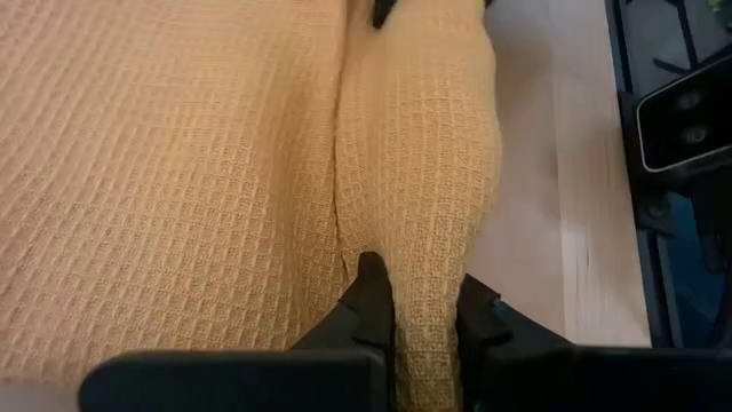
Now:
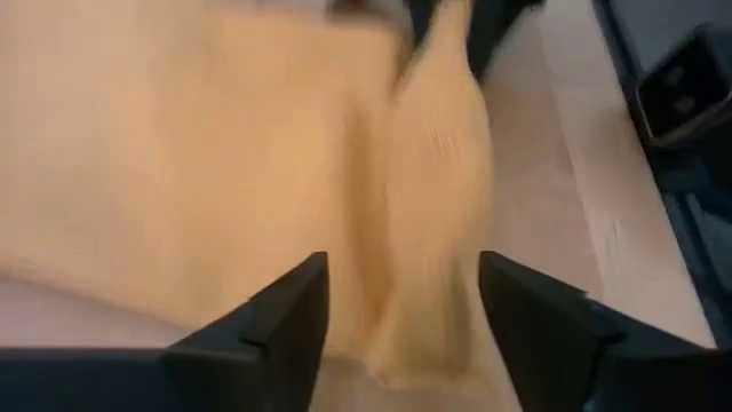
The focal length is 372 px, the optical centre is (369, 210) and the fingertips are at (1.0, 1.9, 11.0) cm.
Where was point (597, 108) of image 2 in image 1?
[592, 118]
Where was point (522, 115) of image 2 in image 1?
[515, 99]
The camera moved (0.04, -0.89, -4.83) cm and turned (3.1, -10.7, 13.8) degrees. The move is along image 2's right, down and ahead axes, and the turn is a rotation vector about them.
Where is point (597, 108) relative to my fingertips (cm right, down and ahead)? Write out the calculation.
In image 1: (592, 118)
Lens distortion: small
Corrected for the turn = (592, 118) rotated by (-3.1, 10.7, -13.8) degrees = (662, 63)
Shift in x = 662 - 597 = 65 px
Pixels from centre = 662 - 369 = 293 px
Depth = (focal length × move right - pixels from centre × move ahead) / shift = (372 × 0.04 - 293 × (-4.83)) / 65 = (14.88 - (-1415.19)) / 65 = 1430.07 / 65 = 22.0 cm
Right of the camera ≈ 13.7 cm
Down from the camera ≈ -6.1 cm
Offset = (right, down, depth) - fingertips = (13.7, -6.1, 22.0) - (1.0, 1.9, 11.0) = (12.7, -8.0, 11.0) cm
Would closing now pinch that exact spot? no
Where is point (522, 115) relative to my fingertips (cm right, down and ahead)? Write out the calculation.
In image 1: (515, 99)
Lens distortion: small
Corrected for the turn = (515, 99) rotated by (-3.1, 10.7, -13.8) degrees = (566, 69)
Shift in y = 69 - 115 = -46 px
Pixels from centre = 69 - 210 = -141 px
Depth = (focal length × move down - pixels from centre × move ahead) / shift = (372 × (-0.89) - (-141) × (-4.83)) / (-46) = (-331.08 - 681.03) / (-46) = -1012.11 / (-46) = 22.0 cm
Right of the camera = (x - centre x) × depth / focal length = (522 - 369) × 22.0 / 372 = 9.0 cm
Down from the camera = (y - centre y) × depth / focal length = (115 - 210) × 22.0 / 372 = -5.6 cm
Offset = (right, down, depth) - fingertips = (9.0, -5.6, 22.0) - (1.0, 1.9, 11.0) = (8.0, -7.5, 11.0) cm
Would closing now pinch that exact spot? no
